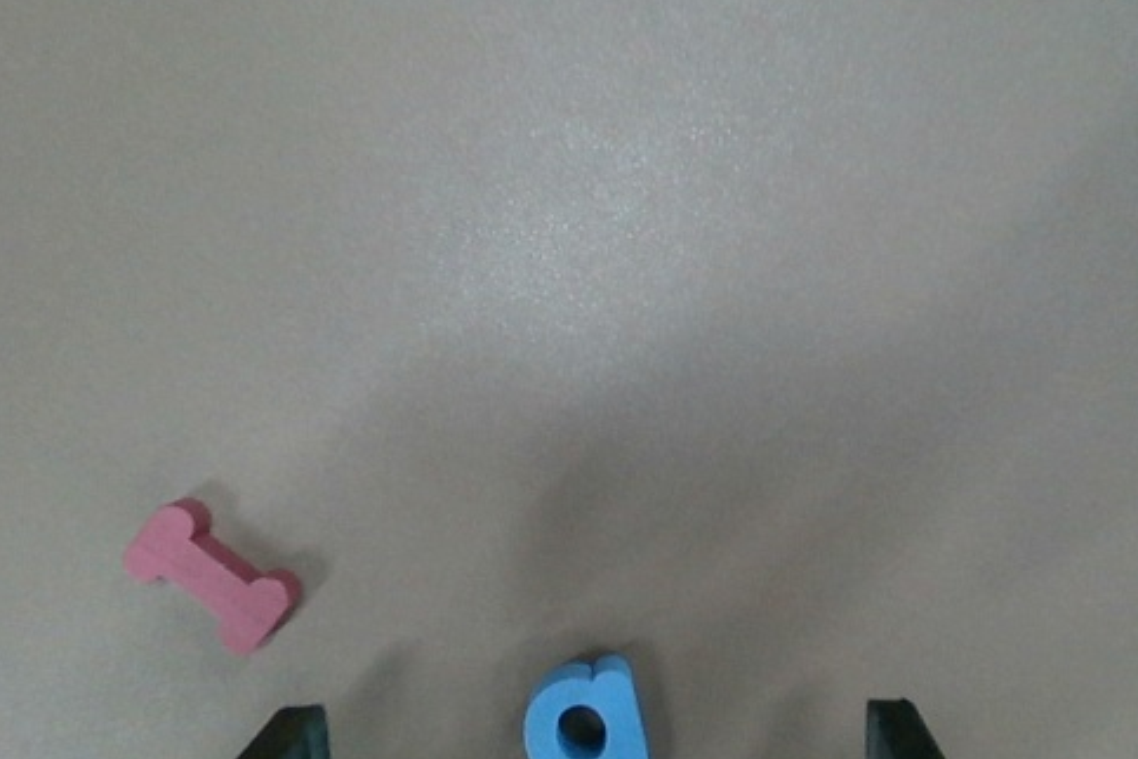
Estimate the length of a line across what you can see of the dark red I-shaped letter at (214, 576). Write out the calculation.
Actual span ≈ 3.3 cm
Opposite edges: (144, 523), (278, 624)
Span in the image = √((278 − 144)² + (624 − 523)²) = 168 px
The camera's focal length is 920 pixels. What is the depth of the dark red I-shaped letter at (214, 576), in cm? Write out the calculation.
Depth = focal length × actual span / span in the image = 920 × 3.3 / 168 = 18.1 cm
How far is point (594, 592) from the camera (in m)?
0.189
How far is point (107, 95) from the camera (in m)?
0.180
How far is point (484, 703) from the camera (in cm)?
18.8
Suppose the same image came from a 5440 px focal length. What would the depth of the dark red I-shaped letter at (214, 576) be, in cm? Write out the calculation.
Depth = focal length × actual span / span in the image = 5440 × 3.3 / 168 = 106.9 cm
